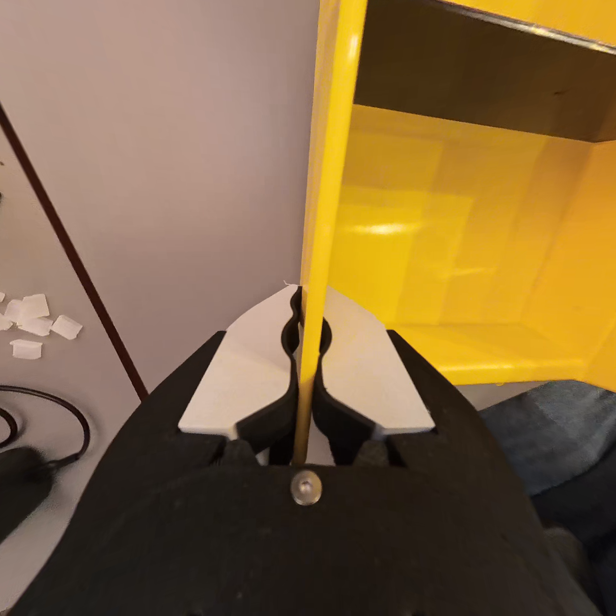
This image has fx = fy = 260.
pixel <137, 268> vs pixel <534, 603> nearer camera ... pixel <534, 603>
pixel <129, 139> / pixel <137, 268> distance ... 8.5 centimetres
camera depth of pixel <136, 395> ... 20.5 centimetres
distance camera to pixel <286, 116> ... 18.1 centimetres
